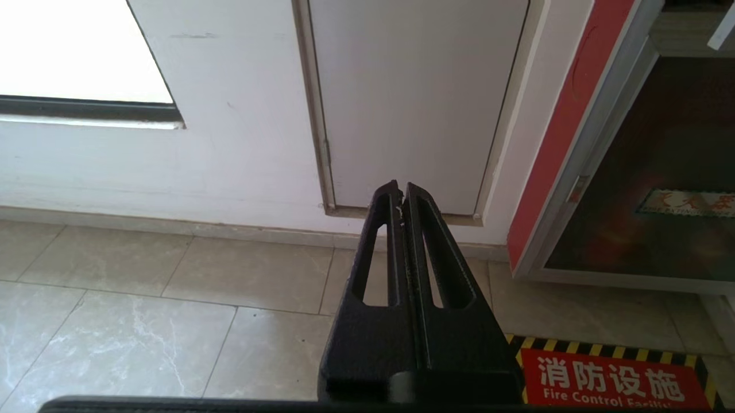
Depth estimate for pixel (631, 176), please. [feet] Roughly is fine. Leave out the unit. 3
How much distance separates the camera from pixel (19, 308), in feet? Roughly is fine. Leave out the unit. 4
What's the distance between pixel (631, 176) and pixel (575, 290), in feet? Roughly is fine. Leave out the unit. 2
